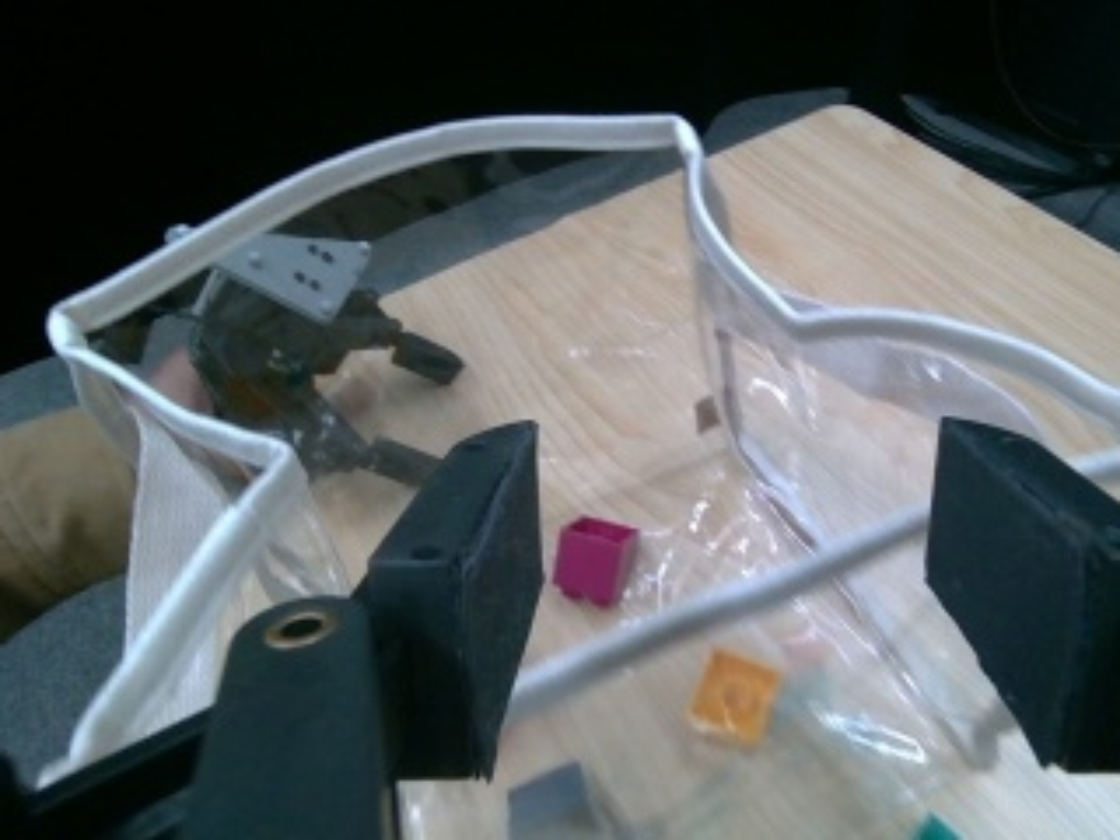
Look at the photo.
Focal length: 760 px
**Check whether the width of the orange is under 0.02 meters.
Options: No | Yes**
No

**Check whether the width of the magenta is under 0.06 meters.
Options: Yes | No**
Yes

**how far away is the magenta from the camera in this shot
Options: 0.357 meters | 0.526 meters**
0.357 meters

